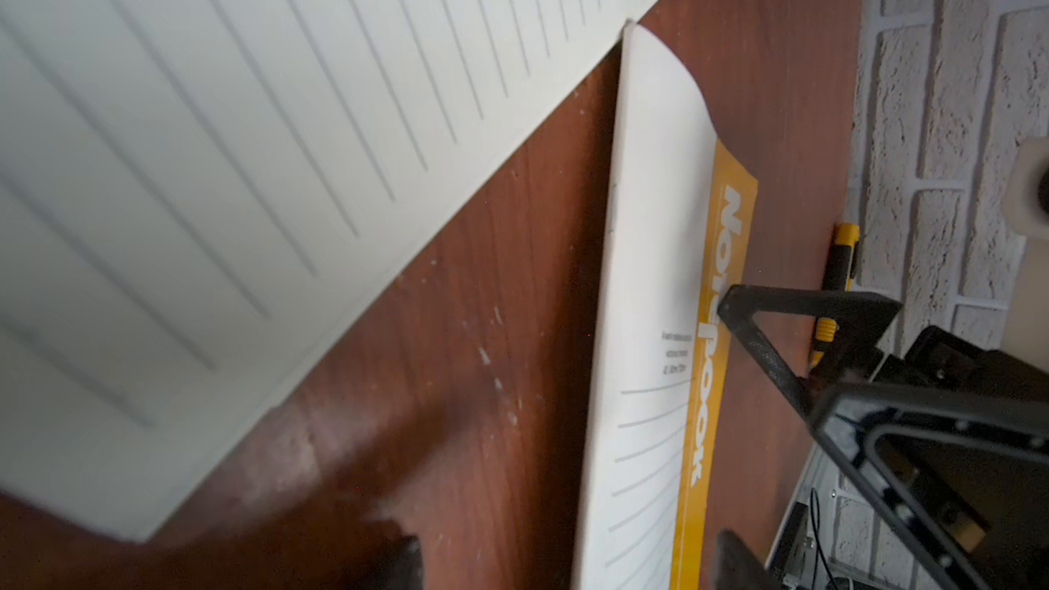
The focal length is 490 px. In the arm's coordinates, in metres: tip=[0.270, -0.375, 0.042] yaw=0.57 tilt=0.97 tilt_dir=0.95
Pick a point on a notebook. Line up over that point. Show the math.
Notebook: at (234, 43)
Where the gripper would land: (480, 500)
Error right in the picture ≈ -0.043 m
Error up in the picture ≈ 0.082 m
Picture right, in the arm's axes = (cos(yaw), sin(yaw)) = (cos(0.57), sin(0.57)) = (0.842, 0.540)
Picture up, in the arm's axes = (-sin(yaw), cos(yaw)) = (-0.540, 0.842)
Move = error right × picture right + error up × picture up = -0.043 × (0.842, 0.540) + 0.082 × (-0.540, 0.842) = (-0.080, 0.046) m
Target = tip + move = (0.270, -0.375) + (-0.080, 0.046) = (0.190, -0.329) m
Length of the move = √((-0.080)² + 0.046²) = 0.092 m
Lined up already (within 0.02 m)? 0.092 ≥ 0.02, so no
